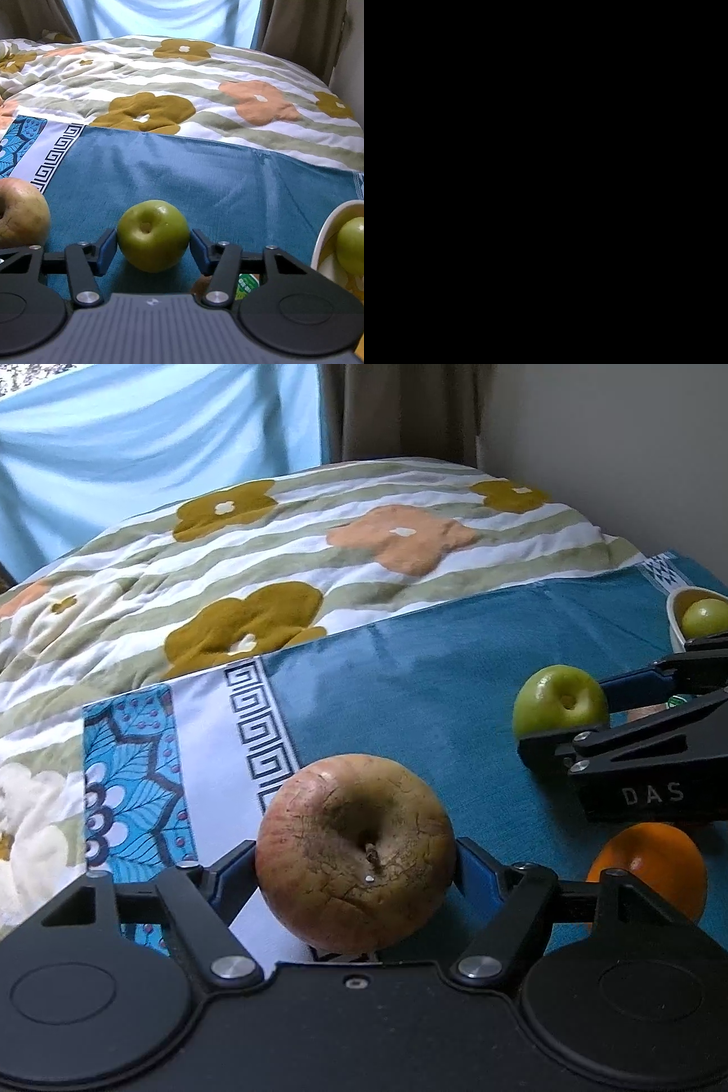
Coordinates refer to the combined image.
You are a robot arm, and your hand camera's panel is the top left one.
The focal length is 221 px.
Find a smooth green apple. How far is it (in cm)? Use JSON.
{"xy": [153, 236], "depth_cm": 12.8}
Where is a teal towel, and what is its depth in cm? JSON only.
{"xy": [178, 183], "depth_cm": 22.2}
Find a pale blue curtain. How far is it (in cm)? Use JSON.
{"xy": [163, 17], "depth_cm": 110.5}
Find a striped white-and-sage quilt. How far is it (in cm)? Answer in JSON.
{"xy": [178, 85], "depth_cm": 66.6}
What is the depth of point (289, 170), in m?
0.227
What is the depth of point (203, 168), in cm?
23.2
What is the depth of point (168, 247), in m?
0.127
